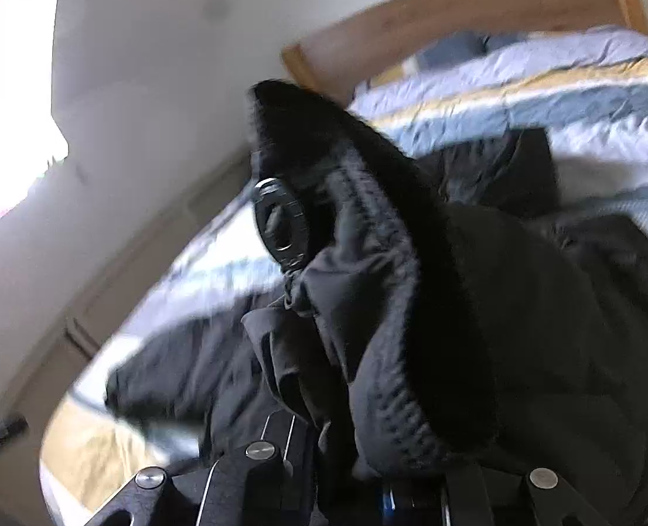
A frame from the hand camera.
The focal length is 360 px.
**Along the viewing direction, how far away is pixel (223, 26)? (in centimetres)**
178.4

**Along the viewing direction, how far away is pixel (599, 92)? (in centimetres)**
66.9

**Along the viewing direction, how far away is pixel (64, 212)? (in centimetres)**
119.8

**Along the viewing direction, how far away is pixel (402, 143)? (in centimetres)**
94.4

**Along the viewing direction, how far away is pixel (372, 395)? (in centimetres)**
6.6

